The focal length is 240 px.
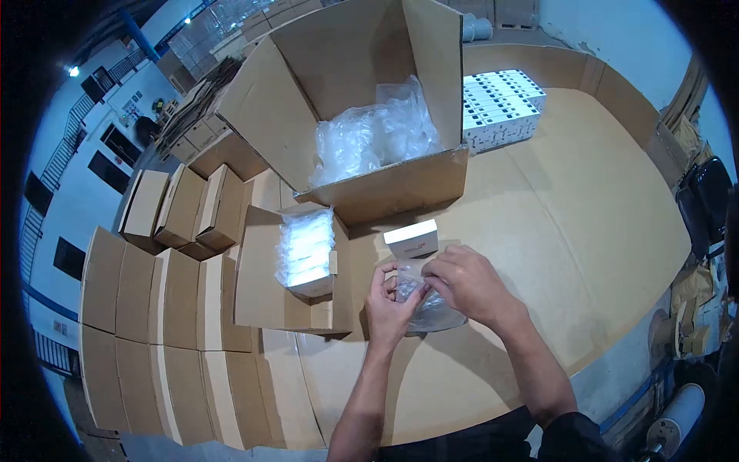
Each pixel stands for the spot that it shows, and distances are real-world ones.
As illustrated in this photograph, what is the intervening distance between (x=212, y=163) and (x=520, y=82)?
0.959 m

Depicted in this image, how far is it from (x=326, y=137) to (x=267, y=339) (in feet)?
1.492

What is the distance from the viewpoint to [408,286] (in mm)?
370

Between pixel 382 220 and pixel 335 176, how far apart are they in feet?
0.442

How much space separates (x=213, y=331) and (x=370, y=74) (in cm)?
66.8

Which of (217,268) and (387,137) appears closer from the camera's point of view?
(217,268)

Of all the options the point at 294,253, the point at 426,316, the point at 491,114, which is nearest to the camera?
the point at 426,316

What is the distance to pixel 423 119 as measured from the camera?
19.87 inches

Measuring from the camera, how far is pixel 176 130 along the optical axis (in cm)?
187.8

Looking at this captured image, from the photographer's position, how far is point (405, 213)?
488 mm

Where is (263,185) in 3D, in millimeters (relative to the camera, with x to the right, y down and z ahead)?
(-342, -165, 604)

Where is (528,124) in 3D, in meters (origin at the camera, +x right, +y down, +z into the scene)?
(0.360, -0.294, 0.451)

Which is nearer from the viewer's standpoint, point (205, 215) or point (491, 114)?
point (491, 114)

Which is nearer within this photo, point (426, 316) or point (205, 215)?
point (426, 316)

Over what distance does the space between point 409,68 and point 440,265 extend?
0.467 meters

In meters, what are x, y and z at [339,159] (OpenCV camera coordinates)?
(-0.092, -0.181, 0.483)

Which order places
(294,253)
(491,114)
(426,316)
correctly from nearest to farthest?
(426,316)
(294,253)
(491,114)

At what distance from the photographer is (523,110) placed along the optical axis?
0.430m

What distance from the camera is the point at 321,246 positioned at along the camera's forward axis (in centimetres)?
39.4

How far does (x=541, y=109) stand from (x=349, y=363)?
2.644 feet

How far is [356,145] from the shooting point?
51.1 centimetres

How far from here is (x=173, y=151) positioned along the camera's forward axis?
6.735 ft

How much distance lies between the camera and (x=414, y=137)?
534 millimetres
